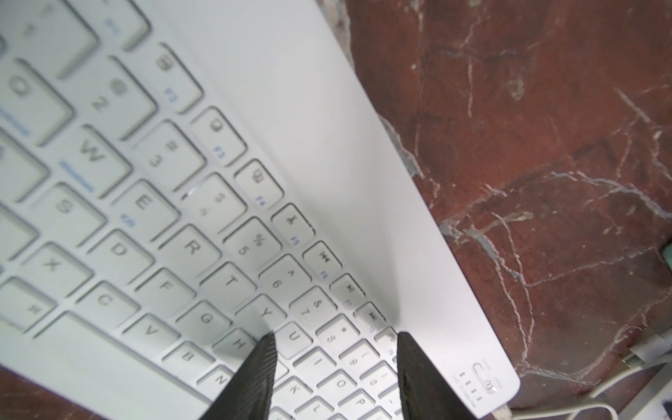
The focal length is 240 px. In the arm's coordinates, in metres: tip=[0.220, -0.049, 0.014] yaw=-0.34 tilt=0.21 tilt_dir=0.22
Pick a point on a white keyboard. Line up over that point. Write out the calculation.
White keyboard: at (164, 250)
Spot straight below the gripper: (334, 336)
Gap right in the image ≈ -0.055 m
Gap up in the image ≈ 0.043 m
Image right, in the arm's axes = (cos(yaw), sin(yaw)) = (cos(-0.34), sin(-0.34)) = (0.943, -0.333)
Image up, in the arm's axes = (-sin(yaw), cos(yaw)) = (0.333, 0.943)
Move = gap right · image right + gap up · image up = -0.055 · (0.943, -0.333) + 0.043 · (0.333, 0.943) = (-0.038, 0.059) m
Goal = tip + move = (0.220, -0.049) + (-0.038, 0.059) = (0.182, 0.010) m
Length of the move = √((-0.038)² + 0.059²) = 0.070 m
Lined up before the move (within 0.02 m)? 0.070 ≥ 0.02, so no
